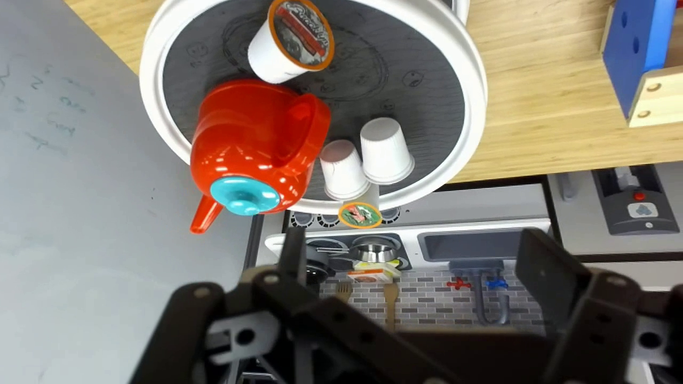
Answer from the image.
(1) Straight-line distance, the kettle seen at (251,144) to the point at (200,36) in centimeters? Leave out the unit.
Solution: 8.6
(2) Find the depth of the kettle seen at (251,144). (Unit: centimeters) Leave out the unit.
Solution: 29.4
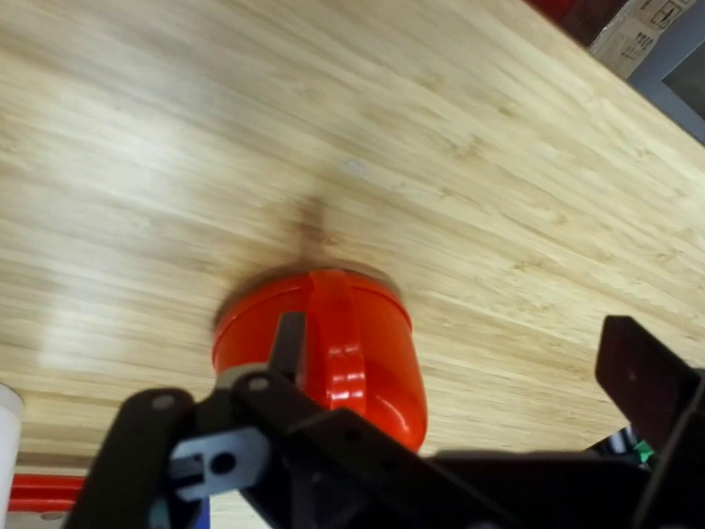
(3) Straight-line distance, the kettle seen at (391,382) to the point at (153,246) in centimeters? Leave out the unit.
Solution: 12.2
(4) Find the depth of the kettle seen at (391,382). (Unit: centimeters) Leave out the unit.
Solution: 24.1
